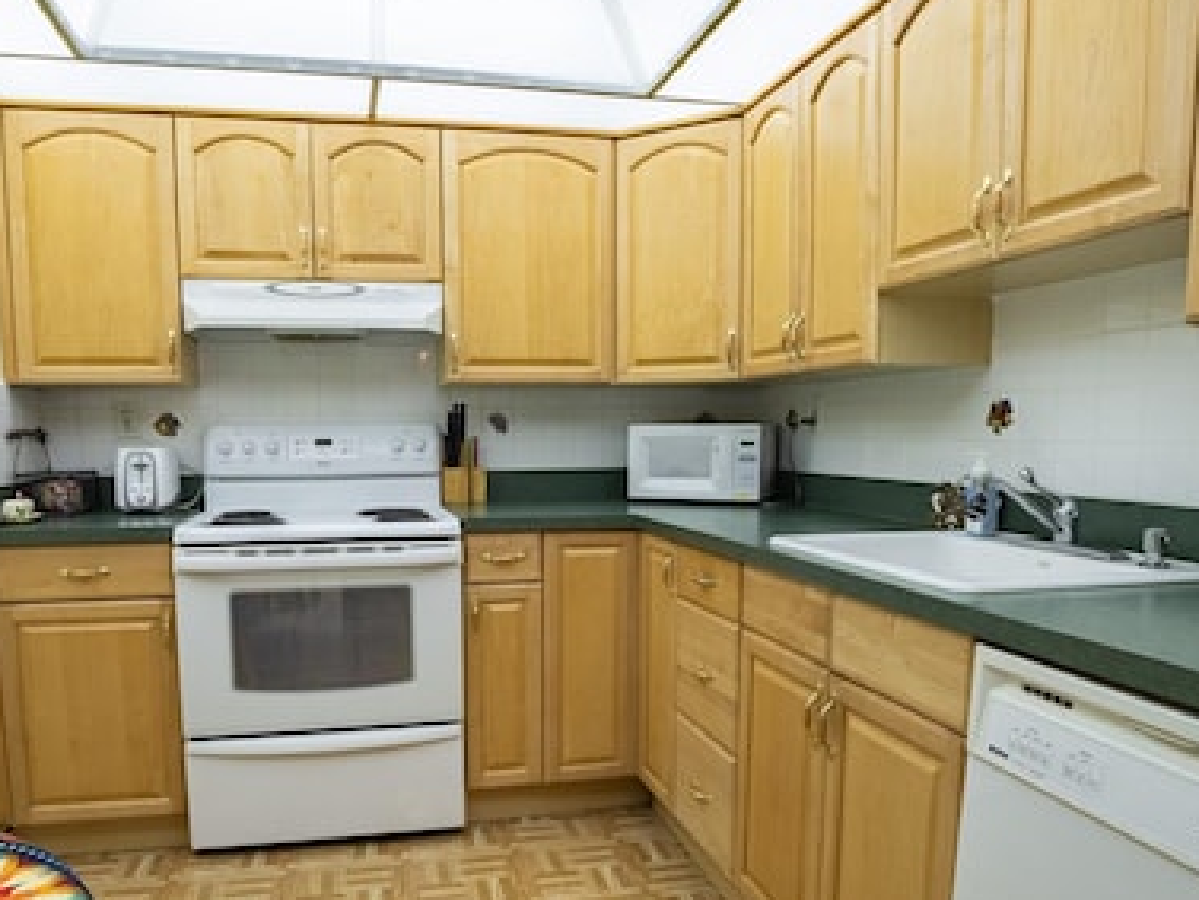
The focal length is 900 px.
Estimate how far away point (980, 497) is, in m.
2.023
